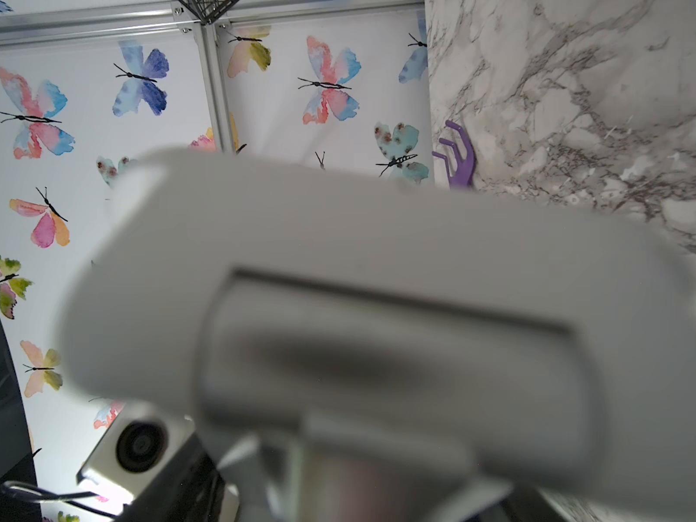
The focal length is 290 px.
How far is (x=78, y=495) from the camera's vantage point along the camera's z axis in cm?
11.0

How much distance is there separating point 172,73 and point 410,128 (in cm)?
46.6

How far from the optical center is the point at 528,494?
0.058 m

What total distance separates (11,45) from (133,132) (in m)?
0.221

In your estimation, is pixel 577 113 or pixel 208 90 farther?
pixel 208 90

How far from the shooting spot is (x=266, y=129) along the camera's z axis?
565mm

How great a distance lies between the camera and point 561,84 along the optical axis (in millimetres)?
282

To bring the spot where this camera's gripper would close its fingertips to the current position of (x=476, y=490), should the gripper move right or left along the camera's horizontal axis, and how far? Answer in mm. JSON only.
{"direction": "right", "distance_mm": 28}

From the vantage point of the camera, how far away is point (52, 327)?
1.922 ft

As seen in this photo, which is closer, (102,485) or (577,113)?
(102,485)

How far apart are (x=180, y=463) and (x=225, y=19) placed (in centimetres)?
64.0

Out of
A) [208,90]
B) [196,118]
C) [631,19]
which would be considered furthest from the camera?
[196,118]

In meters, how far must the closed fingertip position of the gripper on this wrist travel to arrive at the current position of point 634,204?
0.279

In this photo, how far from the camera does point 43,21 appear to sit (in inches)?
17.56

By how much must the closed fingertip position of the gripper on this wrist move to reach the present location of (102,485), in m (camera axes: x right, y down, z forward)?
(-0.094, 0.035, 0.017)

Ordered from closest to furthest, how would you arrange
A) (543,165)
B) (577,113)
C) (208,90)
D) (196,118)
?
(577,113) → (543,165) → (208,90) → (196,118)

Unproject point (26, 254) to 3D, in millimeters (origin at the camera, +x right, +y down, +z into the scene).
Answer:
(-660, -12, 551)

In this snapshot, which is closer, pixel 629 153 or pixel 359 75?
pixel 629 153

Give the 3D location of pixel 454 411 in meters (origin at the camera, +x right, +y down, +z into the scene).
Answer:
(0.015, 0.020, 0.044)

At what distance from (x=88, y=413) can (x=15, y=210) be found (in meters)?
0.432

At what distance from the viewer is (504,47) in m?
0.343

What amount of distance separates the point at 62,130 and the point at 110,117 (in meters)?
0.093

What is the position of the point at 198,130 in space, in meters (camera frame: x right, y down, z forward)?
(-0.292, -0.237, 0.545)

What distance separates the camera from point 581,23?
0.841 ft

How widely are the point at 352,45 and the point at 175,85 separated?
0.341m

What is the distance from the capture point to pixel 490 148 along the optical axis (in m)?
0.393

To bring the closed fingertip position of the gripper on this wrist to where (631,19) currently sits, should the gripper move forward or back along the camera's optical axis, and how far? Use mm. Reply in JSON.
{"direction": "forward", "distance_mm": 126}
